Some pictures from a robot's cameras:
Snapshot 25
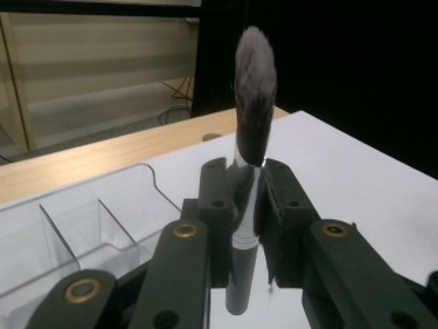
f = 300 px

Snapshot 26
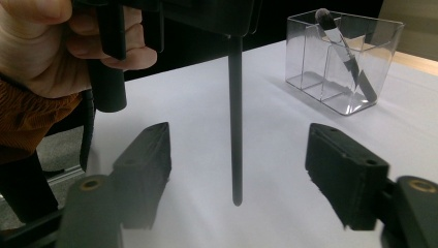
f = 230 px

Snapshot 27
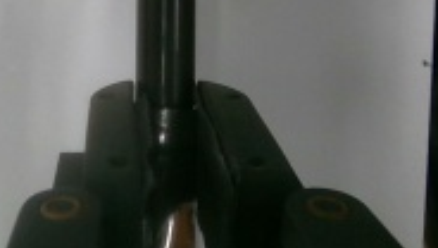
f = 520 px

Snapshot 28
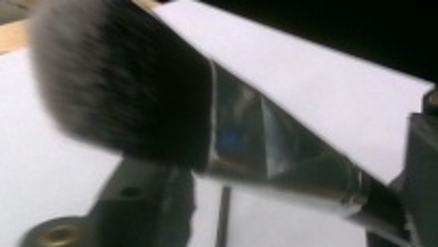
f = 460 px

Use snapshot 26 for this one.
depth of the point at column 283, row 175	0.224 meters.
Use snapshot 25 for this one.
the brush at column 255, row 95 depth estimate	0.067 meters.
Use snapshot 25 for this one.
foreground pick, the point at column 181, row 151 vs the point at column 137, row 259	The point at column 137, row 259.
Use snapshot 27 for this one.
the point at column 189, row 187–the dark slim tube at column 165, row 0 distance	0.033 meters.
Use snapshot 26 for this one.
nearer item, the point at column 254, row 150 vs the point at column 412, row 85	The point at column 254, row 150.
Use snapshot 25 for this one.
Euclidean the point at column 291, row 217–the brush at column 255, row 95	0.031 meters.
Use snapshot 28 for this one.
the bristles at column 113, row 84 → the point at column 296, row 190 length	0.038 meters.
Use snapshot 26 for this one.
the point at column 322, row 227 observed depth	0.177 meters.
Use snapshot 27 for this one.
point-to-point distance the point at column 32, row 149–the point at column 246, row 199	0.103 meters.
